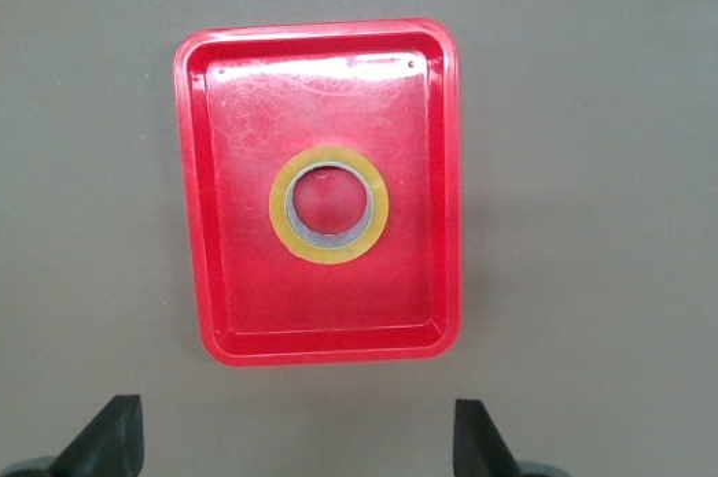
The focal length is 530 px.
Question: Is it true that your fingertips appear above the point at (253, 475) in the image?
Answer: yes

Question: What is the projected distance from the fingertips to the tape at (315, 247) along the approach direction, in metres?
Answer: 0.339 m

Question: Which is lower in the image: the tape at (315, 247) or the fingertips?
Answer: the fingertips

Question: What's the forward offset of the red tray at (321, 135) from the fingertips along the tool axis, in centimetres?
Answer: 38.0 cm

